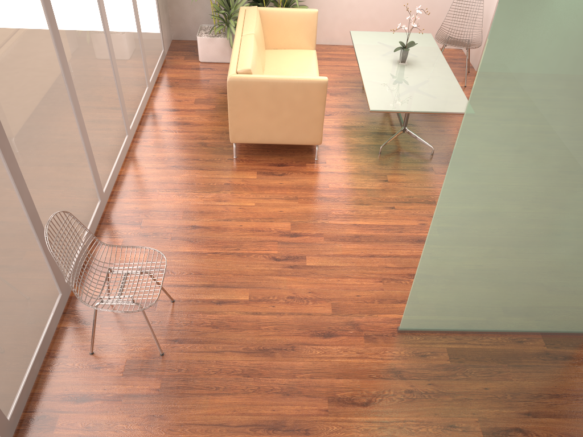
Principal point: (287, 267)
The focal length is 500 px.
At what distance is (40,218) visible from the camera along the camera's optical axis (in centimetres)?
305

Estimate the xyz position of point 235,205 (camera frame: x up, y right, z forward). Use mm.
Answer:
(527, -448, 4297)

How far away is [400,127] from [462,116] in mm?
778

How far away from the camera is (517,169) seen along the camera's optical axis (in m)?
2.48

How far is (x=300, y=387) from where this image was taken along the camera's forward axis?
306 cm

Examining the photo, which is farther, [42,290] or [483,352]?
[483,352]

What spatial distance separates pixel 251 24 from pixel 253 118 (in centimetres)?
120

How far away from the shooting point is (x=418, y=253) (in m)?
3.95

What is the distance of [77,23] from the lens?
355 cm

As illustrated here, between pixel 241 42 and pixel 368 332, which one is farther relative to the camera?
pixel 241 42

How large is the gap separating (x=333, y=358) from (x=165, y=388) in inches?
41.8

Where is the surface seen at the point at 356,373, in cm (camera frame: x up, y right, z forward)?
(-67, 43, 315)

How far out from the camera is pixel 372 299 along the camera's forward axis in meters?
3.59

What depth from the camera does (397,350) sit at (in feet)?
10.8

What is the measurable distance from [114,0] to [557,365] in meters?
4.52

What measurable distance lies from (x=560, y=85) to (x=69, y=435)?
302cm

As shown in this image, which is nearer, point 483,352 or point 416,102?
point 483,352

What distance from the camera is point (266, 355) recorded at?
3.22m

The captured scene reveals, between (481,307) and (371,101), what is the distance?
2241mm

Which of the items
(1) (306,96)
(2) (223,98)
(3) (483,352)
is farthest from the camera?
(2) (223,98)

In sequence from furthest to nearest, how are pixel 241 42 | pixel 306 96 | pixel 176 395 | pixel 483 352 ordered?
pixel 241 42, pixel 306 96, pixel 483 352, pixel 176 395

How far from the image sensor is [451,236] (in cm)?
279

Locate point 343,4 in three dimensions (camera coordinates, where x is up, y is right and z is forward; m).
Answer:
(3.40, 0.72, 6.50)
